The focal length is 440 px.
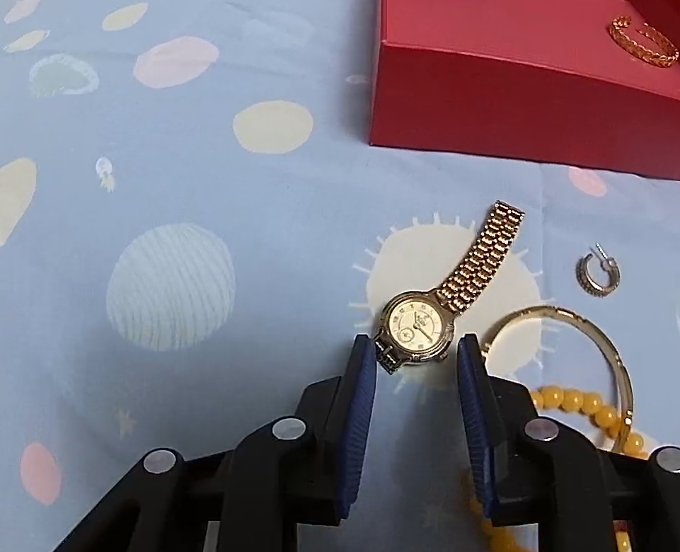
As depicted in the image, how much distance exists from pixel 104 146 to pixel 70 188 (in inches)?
1.00

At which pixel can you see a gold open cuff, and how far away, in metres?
(643,39), 0.238 metres

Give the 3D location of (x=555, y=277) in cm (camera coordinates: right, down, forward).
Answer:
(7.7, 0.1, 14.3)

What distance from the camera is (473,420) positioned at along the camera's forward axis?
0.091 m

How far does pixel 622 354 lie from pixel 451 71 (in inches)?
4.58

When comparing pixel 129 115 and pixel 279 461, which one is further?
pixel 129 115

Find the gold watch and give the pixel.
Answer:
(419, 330)

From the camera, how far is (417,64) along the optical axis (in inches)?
5.14

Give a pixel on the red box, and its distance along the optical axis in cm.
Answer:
(557,114), 14.2 cm

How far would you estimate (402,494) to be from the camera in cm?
11.0

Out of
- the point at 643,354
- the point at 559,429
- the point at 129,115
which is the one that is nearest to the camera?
the point at 559,429

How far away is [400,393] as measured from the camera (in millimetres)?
124

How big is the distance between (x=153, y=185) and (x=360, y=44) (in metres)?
0.129

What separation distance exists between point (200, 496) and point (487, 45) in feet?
0.806

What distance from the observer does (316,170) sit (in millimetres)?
163

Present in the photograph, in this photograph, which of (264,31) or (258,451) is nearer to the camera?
(258,451)

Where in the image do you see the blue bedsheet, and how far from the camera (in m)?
[132,142], 0.170 m

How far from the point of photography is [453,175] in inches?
6.43

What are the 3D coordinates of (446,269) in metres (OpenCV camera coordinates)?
(0.036, -0.002, 0.144)

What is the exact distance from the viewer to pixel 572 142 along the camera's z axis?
0.154m

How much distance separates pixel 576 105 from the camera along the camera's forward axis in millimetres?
136
